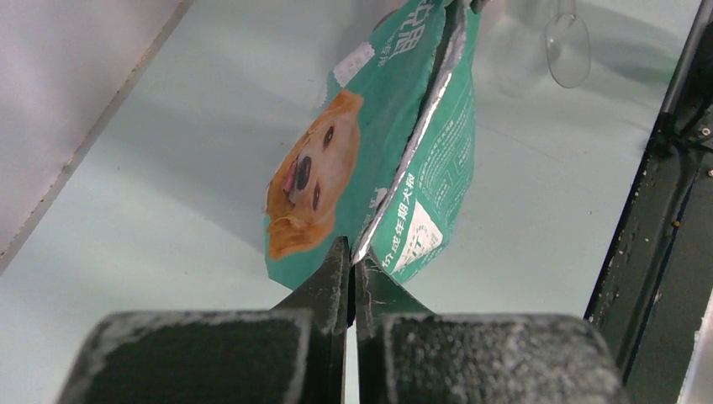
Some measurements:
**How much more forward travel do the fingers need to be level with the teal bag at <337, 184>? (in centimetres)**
4.4 centimetres.

